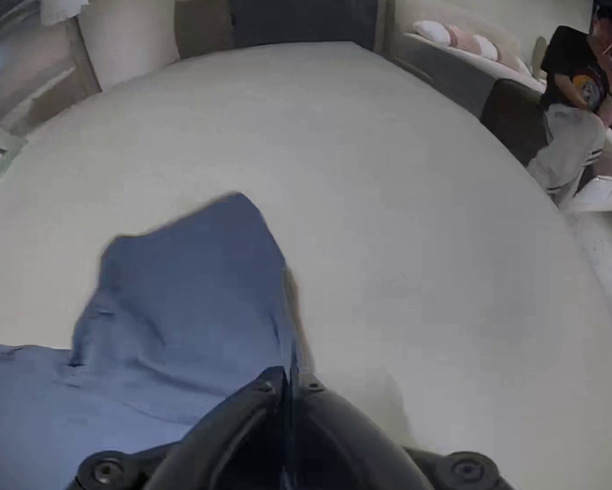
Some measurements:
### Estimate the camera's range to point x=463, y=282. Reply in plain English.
The camera is separated from point x=463, y=282 by 17.5 centimeters.

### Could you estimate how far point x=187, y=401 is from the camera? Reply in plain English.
Relative to the camera, point x=187, y=401 sits at a depth of 12.0 centimeters.

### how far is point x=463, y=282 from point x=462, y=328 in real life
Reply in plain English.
Measured in 3D, the distance from point x=462, y=328 to point x=463, y=282 is 4.0 centimeters.

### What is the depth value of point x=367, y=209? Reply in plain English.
Along the camera's viewing axis, point x=367, y=209 is 21.9 centimeters out.

